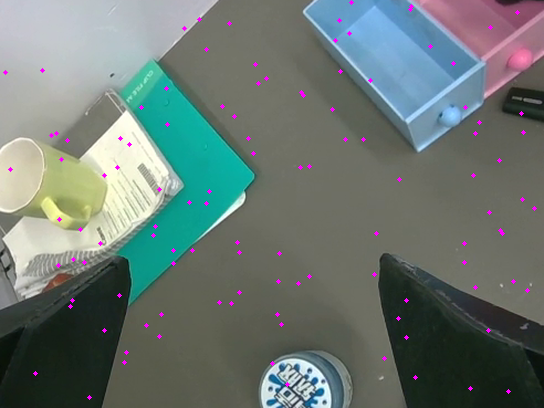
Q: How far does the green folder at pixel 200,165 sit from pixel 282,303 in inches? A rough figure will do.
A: around 7 inches
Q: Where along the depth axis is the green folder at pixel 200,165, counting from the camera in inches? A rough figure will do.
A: around 20 inches
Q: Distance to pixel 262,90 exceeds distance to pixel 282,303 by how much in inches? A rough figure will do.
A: around 3 inches
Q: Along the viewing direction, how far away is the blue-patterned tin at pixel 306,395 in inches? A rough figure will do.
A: around 13 inches
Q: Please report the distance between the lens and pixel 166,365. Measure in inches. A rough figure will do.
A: around 18 inches
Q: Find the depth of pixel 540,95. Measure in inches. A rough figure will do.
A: around 15 inches
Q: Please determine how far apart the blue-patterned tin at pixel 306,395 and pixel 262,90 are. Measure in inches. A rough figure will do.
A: around 13 inches
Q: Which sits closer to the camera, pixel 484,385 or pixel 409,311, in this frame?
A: pixel 484,385
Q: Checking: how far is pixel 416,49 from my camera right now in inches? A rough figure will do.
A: around 18 inches
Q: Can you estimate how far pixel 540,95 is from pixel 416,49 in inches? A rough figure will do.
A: around 5 inches
